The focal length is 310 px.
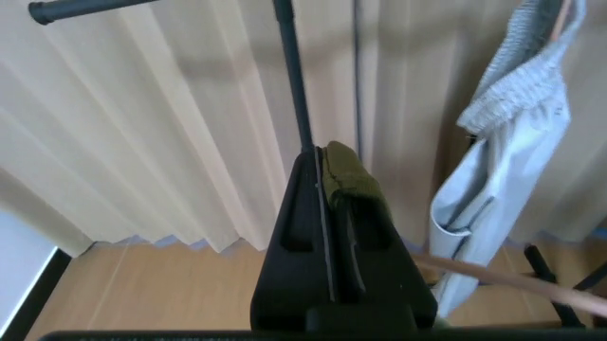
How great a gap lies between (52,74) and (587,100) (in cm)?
124.7

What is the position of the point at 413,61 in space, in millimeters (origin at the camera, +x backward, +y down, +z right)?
(-653, -236, 242)

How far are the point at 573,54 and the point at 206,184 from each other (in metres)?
1.006

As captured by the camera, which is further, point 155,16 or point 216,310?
point 216,310

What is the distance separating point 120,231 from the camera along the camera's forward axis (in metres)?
1.384

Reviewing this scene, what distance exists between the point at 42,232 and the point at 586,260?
2.113 meters

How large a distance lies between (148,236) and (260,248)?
0.526 m

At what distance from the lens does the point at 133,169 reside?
950 mm

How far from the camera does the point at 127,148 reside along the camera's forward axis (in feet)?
2.859

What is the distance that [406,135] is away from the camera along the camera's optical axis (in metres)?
0.808

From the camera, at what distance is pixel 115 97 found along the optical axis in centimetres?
72.0

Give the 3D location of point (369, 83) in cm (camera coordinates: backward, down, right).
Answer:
(-62.5, -17.9, 14.1)

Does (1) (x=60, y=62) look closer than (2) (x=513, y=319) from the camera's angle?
Yes

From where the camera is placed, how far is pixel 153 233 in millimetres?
1359

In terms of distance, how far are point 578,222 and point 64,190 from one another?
1.848 metres

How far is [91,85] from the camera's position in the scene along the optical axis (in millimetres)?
694

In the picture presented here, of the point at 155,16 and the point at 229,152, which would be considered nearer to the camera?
the point at 155,16

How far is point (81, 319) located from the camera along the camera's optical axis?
50.50 inches

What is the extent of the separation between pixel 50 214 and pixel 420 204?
4.866ft

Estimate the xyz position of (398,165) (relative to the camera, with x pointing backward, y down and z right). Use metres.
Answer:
(-0.896, -0.018, 0.288)

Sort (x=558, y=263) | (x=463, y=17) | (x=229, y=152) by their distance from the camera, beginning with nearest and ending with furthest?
1. (x=463, y=17)
2. (x=229, y=152)
3. (x=558, y=263)

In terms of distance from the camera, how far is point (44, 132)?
890 millimetres

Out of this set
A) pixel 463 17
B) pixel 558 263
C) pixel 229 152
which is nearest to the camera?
pixel 463 17
